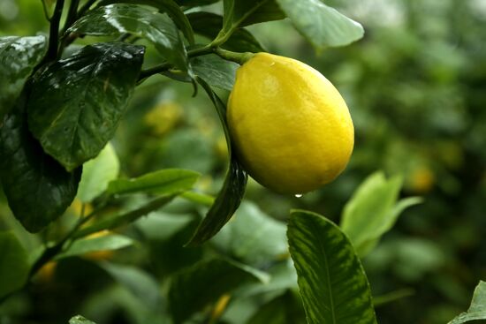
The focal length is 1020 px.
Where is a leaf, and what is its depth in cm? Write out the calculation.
Position in the image: (228, 189)
Endpoints: (212, 90), (214, 235)
Size in the image = √((214 − 212)² + (235 − 90)²) = 145 px
True size ≈ 8.3 cm
Depth = focal length × true size / size in the image = 1020 × 8.3 / 145 = 58.4 cm
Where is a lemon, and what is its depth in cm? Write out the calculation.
Position in the image: (288, 124)
Endpoints: (251, 58), (323, 184)
Size in the image = √((323 − 251)² + (184 − 58)²) = 145 px
True size ≈ 8.2 cm
Depth = focal length × true size / size in the image = 1020 × 8.2 / 145 = 57.7 cm
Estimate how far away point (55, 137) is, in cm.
55.3
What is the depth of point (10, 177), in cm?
56.1
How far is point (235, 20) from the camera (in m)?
0.58
